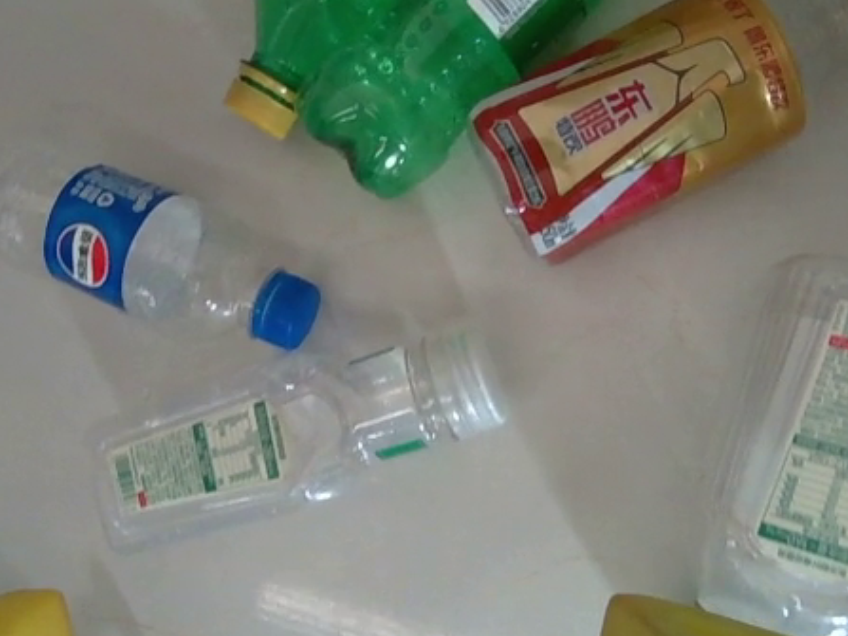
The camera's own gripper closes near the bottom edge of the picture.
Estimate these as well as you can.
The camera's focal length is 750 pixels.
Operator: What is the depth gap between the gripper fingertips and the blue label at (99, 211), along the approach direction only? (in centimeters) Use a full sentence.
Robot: Measured along the approach axis, the fingertips are short of the blue label at (99, 211) by 23.0 cm.
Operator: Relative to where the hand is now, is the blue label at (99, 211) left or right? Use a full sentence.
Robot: Relative to my fingers, the blue label at (99, 211) is on my left.
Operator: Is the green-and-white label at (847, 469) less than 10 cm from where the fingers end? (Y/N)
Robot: N.
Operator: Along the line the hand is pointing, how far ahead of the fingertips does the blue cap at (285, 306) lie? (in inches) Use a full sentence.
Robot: Along the tool axis, the blue cap at (285, 306) sits beyond the tool tip by 8.2 in.
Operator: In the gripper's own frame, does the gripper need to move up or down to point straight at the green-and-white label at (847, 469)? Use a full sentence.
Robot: In the end effector's frame, the vertical direction toward the green-and-white label at (847, 469) is down.
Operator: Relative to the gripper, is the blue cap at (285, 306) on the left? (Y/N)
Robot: Y.
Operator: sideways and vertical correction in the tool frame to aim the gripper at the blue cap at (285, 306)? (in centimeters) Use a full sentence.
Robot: In the tool frame, pointing the fingers straight at the blue cap at (285, 306) calls for a shift of 2.0 cm left and 4.1 cm down.
